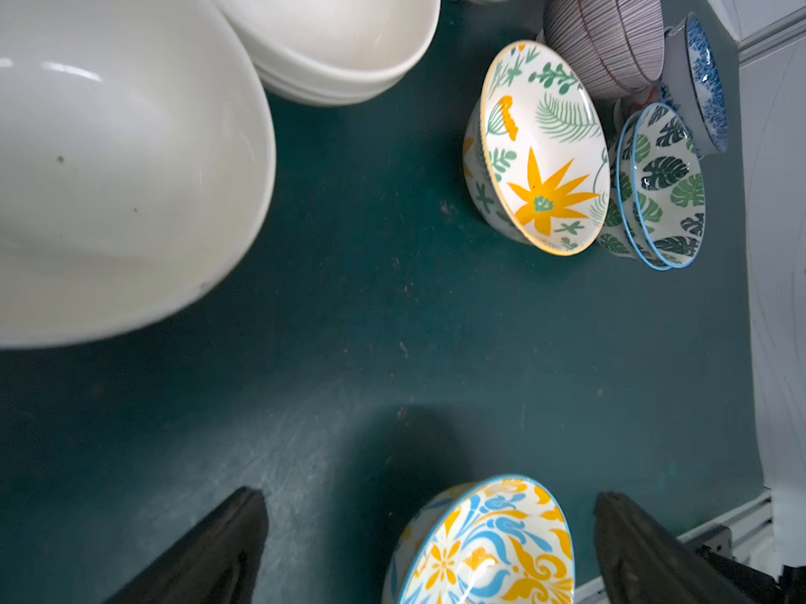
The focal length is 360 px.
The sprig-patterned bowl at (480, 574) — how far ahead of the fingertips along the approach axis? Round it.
6 cm.

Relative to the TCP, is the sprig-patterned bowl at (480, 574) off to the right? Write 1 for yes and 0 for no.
1

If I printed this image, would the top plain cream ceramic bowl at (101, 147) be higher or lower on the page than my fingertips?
Higher.

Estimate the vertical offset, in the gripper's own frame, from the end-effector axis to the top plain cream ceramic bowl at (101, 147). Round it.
Up: 8 cm.

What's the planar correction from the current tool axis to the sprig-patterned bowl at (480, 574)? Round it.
Right: 3 cm and down: 14 cm.

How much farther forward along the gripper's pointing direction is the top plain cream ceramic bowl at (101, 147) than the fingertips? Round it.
8 cm.

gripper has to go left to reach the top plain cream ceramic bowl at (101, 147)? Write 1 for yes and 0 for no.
1

